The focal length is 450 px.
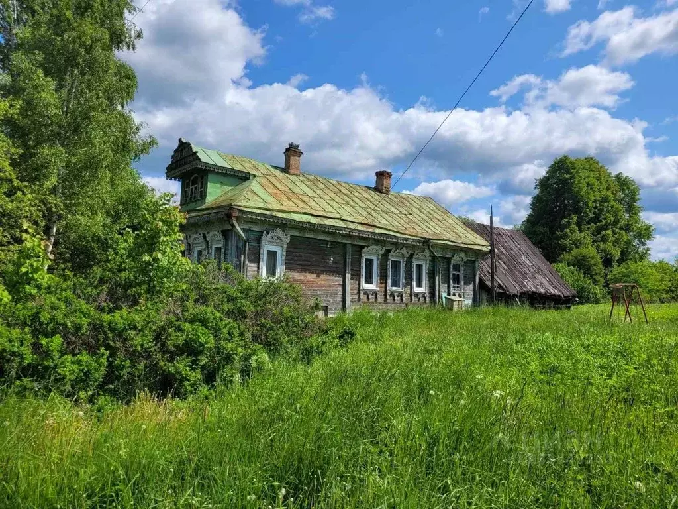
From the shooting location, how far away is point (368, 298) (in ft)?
54.3

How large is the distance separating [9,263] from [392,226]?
517 inches

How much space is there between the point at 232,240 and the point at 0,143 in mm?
7035

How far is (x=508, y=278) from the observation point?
2356 cm

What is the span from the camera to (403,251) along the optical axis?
58.5ft

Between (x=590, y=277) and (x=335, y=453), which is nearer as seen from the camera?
(x=335, y=453)

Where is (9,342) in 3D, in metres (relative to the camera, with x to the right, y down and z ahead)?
(-3.48, 0.93, 4.77)

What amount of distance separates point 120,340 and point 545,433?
15.5 ft

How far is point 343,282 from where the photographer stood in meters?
15.7

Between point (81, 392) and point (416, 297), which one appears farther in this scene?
point (416, 297)

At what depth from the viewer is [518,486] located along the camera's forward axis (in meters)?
2.94

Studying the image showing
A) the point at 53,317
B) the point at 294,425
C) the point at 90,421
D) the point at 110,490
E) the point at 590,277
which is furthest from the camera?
the point at 590,277

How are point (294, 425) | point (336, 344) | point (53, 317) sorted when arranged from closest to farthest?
point (294, 425) → point (53, 317) → point (336, 344)

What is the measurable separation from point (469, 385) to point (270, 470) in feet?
9.19

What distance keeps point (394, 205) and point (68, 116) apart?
1389 centimetres

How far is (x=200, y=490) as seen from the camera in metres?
2.89

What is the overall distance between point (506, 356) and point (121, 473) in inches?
242

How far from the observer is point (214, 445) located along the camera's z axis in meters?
3.29

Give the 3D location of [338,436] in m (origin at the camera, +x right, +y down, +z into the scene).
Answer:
(0.00, 1.39, 3.46)

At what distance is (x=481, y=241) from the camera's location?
21.2 meters

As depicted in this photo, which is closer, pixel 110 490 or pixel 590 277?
pixel 110 490

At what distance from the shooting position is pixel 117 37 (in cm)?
2048

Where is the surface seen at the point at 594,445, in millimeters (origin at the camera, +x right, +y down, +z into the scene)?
(2003, 1490, 3531)
